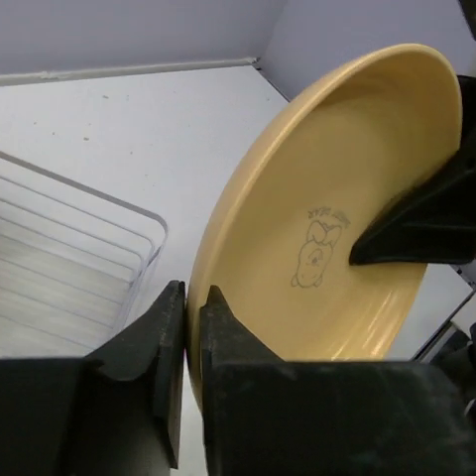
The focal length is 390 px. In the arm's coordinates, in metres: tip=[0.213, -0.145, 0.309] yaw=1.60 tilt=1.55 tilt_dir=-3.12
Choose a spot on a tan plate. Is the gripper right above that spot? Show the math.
Tan plate: at (368, 133)
Spot straight below the gripper: (195, 285)
Offset right in the picture ≈ 0.074 m
Offset up in the picture ≈ 0.079 m
Picture right, in the arm's axes = (cos(yaw), sin(yaw)) = (cos(1.60), sin(1.60)) = (-0.029, 1.000)
Picture up, in the arm's axes = (-sin(yaw), cos(yaw)) = (-1.000, -0.029)
Move = offset right × picture right + offset up × picture up = 0.074 × (-0.029, 1.000) + 0.079 × (-1.000, -0.029) = (-0.081, 0.072) m
New position = tip + move = (0.213, -0.145) + (-0.081, 0.072) = (0.132, -0.073) m
Length of the move = √((-0.081)² + 0.072²) = 0.108 m
Lined up (within 0.02 m)? 0.108 ≥ 0.02, so no
